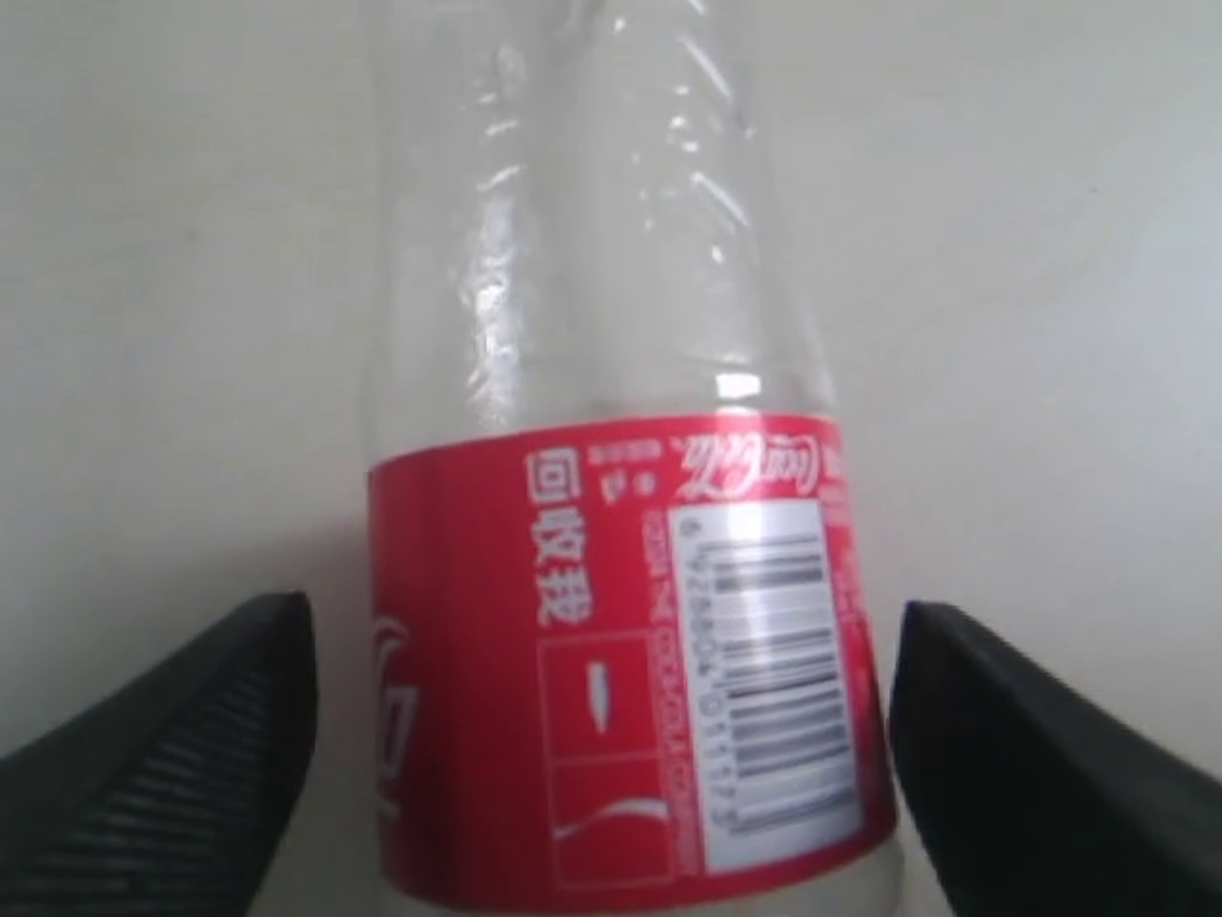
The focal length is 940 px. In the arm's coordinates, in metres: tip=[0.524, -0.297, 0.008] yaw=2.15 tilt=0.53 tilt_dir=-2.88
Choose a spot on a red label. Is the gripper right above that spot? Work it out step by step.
Red label: at (613, 652)
Going straight down, the gripper lands at: (620, 666)
Gap right in the image ≈ -0.005 m
Gap up in the image ≈ 0.005 m
Image right, in the arm's axes = (cos(yaw), sin(yaw)) = (cos(2.15), sin(2.15)) = (-0.547, 0.837)
Image up, in the arm's axes = (-sin(yaw), cos(yaw)) = (-0.837, -0.547)
Move = gap right × image right + gap up × image up = -0.005 × (-0.547, 0.837) + 0.005 × (-0.837, -0.547) = (-0.001, -0.007) m
Goal = tip + move = (0.524, -0.297) + (-0.001, -0.007) = (0.523, -0.304) m
Distance to move = √((-0.001)² + (-0.007)²) = 0.007 m
Lined up (within 0.02 m)? 0.007 < 0.02, so yes
